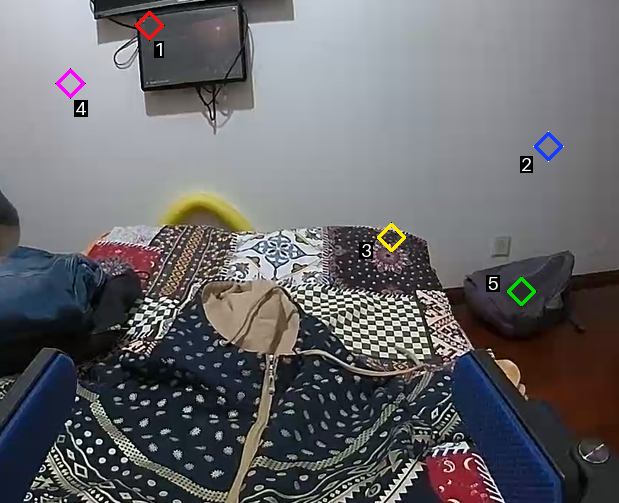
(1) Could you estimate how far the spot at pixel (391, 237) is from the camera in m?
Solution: approximately 1.03 m
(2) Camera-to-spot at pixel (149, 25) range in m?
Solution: approximately 1.38 m
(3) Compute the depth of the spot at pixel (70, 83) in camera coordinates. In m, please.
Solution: approximately 1.50 m
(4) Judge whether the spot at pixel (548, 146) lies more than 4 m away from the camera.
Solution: no
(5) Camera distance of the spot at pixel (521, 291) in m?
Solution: approximately 1.53 m
